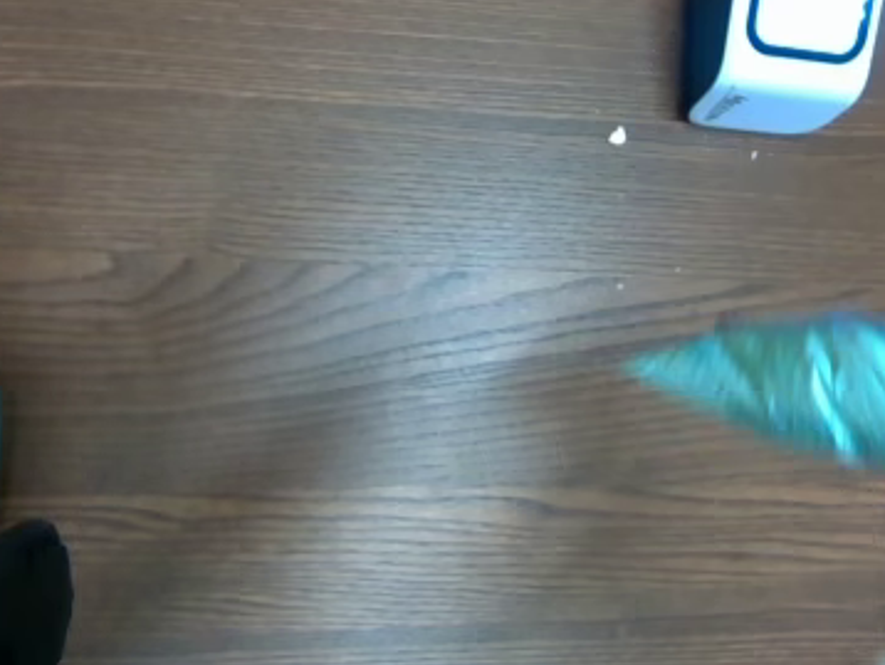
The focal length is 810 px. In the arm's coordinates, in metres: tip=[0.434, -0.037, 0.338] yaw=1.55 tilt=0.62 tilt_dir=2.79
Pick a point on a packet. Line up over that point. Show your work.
Packet: at (836, 386)
Spot straight below the gripper: (333, 424)
Offset right in the image ≈ 0.149 m
Offset up in the image ≈ 0.022 m
Image right, in the arm's axes = (cos(yaw), sin(yaw)) = (cos(1.55), sin(1.55)) = (0.021, 1.000)
Image up, in the arm's axes = (-sin(yaw), cos(yaw)) = (-1.000, 0.021)
Move = offset right × image right + offset up × image up = 0.149 × (0.021, 1.000) + 0.022 × (-1.000, 0.021) = (-0.019, 0.149) m
New position = tip + move = (0.434, -0.037) + (-0.019, 0.149) = (0.415, 0.112) m
Distance to move = √((-0.019)² + 0.149²) = 0.150 m
Already lined up (within 0.02 m)? 0.150 ≥ 0.02, so no
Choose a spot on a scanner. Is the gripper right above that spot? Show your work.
Scanner: at (792, 1)
Spot straight below the gripper: (333, 424)
Offset right in the image ≈ 0.231 m
Offset up in the image ≈ 0.229 m
Image right, in the arm's axes = (cos(yaw), sin(yaw)) = (cos(1.55), sin(1.55)) = (0.021, 1.000)
Image up, in the arm's axes = (-sin(yaw), cos(yaw)) = (-1.000, 0.021)
Move = offset right × image right + offset up × image up = 0.231 × (0.021, 1.000) + 0.229 × (-1.000, 0.021) = (-0.224, 0.236) m
New position = tip + move = (0.434, -0.037) + (-0.224, 0.236) = (0.210, 0.199) m
Distance to move = √((-0.224)² + 0.236²) = 0.325 m
Lined up (within 0.02 m)? 0.325 ≥ 0.02, so no
